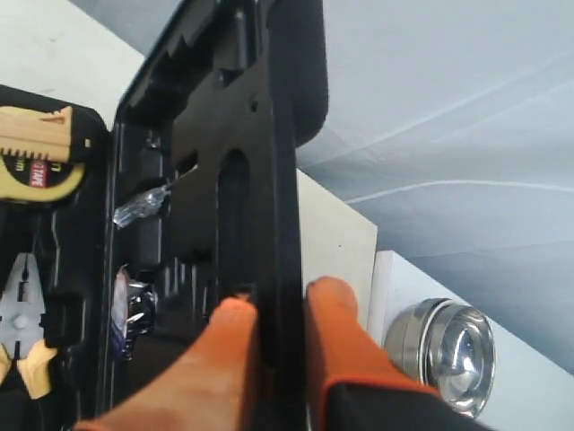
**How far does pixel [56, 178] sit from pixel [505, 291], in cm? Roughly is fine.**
About 71 centimetres

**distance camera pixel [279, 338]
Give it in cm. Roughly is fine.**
About 11 centimetres

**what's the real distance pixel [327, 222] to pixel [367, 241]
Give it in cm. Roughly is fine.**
About 8 centimetres

